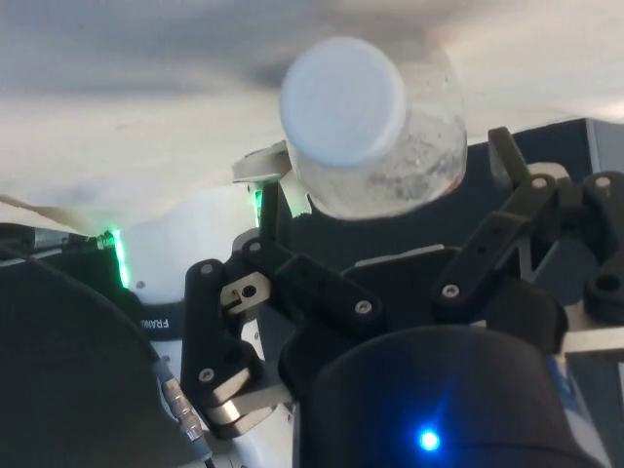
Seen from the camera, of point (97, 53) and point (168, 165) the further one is point (168, 165).
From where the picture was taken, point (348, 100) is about 5.9 inches away.
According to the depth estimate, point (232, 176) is 20.1 inches from the camera.
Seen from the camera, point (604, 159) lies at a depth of 50.4 inches.
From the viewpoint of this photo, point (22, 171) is 15.7 inches away.
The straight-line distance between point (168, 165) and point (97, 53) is 11.5 inches.
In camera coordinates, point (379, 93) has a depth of 5.9 inches.
